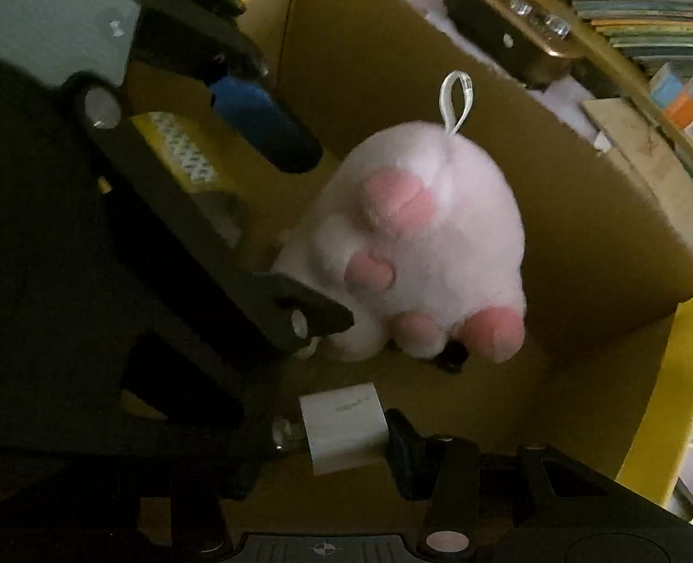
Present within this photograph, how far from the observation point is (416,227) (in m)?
0.117

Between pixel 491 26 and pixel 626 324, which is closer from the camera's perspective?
pixel 626 324

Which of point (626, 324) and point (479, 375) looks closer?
point (626, 324)

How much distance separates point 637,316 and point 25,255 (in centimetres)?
20.4

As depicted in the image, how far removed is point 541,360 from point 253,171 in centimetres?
19.3

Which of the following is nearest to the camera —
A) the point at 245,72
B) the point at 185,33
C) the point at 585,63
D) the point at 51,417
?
the point at 51,417

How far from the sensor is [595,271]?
16.1 centimetres

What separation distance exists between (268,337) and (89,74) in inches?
2.19

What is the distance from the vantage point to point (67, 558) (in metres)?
0.040

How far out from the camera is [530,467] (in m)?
0.076

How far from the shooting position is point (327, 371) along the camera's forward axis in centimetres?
19.0

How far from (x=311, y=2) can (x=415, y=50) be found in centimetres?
5.8

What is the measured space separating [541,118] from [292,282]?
4.50 inches

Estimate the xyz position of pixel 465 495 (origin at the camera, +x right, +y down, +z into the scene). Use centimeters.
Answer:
(2.2, 3.8, 6.7)

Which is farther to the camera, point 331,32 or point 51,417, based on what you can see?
point 331,32

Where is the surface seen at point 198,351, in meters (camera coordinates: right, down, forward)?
(-0.022, 0.010, 0.059)

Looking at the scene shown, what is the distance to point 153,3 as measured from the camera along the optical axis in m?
0.069

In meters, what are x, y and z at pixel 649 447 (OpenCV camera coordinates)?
(0.096, 0.049, 0.098)

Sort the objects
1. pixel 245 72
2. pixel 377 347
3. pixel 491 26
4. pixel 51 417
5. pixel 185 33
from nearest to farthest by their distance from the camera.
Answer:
1. pixel 51 417
2. pixel 185 33
3. pixel 245 72
4. pixel 377 347
5. pixel 491 26

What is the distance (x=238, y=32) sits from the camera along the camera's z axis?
0.340ft

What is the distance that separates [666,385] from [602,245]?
0.212 ft

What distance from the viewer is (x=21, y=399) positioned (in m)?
0.032

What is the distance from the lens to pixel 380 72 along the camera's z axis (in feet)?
0.570
